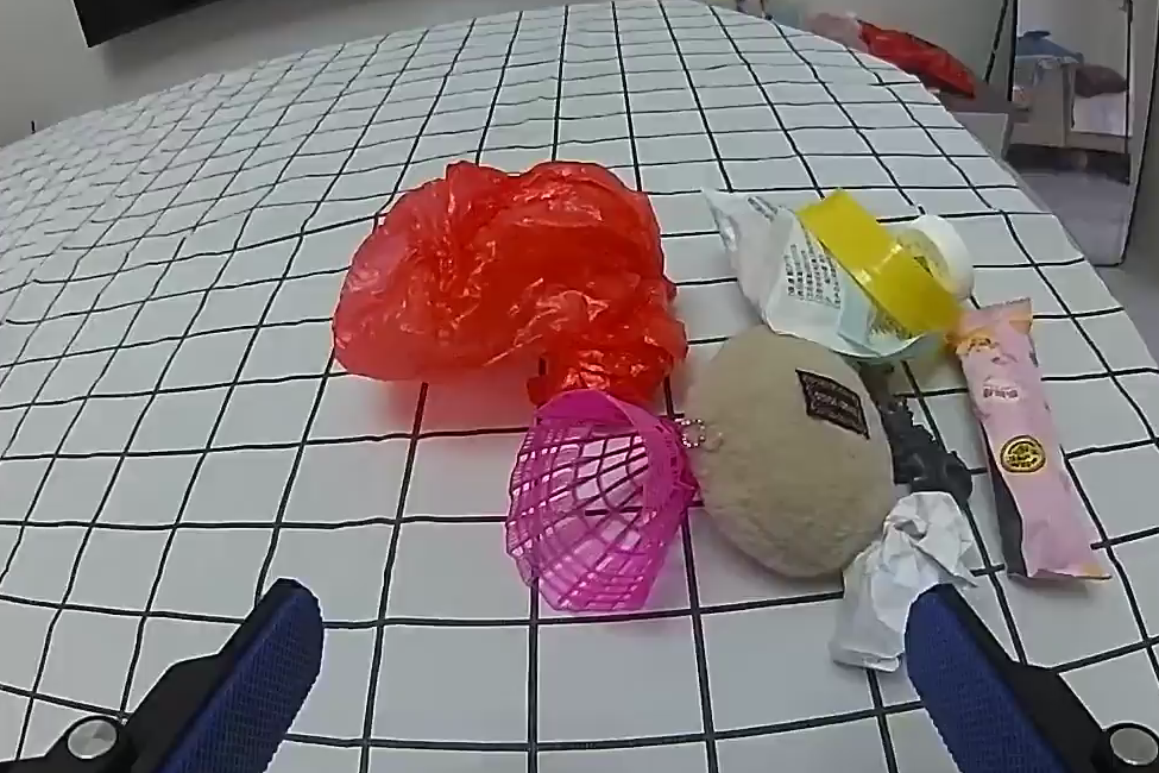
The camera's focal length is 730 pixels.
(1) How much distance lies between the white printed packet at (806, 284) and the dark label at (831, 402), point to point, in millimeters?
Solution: 51 mm or so.
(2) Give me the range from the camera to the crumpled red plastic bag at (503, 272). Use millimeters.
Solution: It's roughly 230 mm from the lens.
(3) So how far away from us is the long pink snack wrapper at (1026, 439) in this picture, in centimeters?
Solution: 20.5 cm or so.
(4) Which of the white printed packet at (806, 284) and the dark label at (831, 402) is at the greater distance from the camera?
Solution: The white printed packet sits farther back.
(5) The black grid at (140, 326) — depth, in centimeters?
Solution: Approximately 32.9 cm.
